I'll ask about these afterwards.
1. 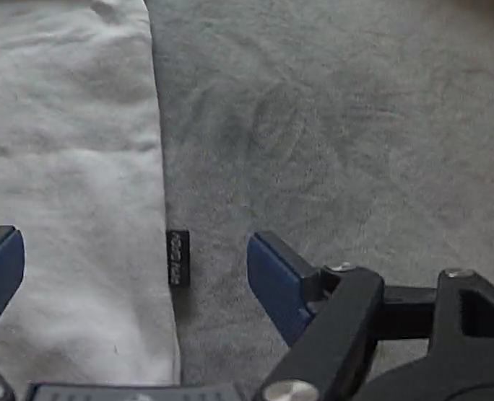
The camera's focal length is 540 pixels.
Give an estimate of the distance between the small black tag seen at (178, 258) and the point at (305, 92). approximately 4.5 inches
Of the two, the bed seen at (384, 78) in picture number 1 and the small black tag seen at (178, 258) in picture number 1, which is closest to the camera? the small black tag
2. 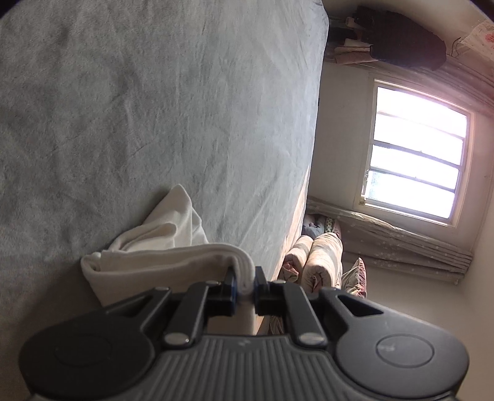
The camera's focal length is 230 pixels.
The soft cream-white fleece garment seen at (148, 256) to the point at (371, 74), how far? approximately 99.0 inches
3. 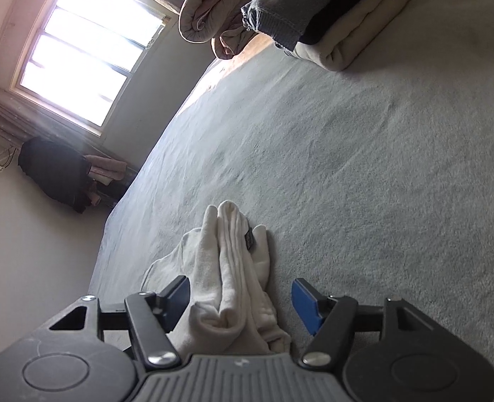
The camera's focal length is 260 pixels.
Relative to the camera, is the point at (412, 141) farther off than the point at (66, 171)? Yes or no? no
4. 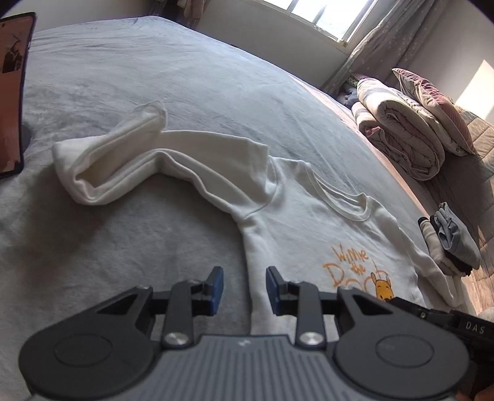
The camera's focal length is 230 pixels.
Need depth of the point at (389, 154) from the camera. approximately 35.6 inches
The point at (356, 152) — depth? approximately 25.0 inches
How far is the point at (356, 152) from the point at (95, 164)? approximately 27.1 inches
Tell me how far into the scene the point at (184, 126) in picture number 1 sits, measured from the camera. approximately 10.0 inches
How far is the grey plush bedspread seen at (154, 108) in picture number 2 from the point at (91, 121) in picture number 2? approximately 2.5 inches
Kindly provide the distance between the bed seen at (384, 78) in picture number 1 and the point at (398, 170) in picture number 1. approximately 2.6 inches
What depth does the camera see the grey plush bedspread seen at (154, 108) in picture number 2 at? approximately 6.5 inches
